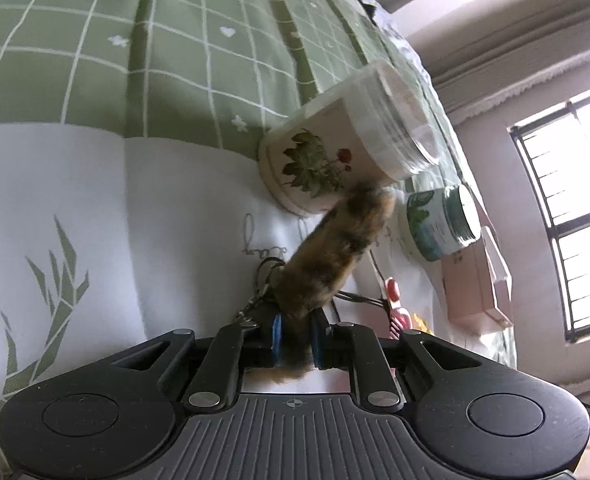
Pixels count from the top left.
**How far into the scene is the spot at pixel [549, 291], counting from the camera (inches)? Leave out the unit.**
52.3

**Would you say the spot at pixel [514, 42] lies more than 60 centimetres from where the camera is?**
yes

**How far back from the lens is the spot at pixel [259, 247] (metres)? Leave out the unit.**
0.185

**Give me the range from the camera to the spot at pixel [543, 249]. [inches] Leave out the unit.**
53.9

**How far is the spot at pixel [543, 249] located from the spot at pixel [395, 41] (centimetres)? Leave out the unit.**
146.6

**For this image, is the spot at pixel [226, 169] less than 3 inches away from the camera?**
no

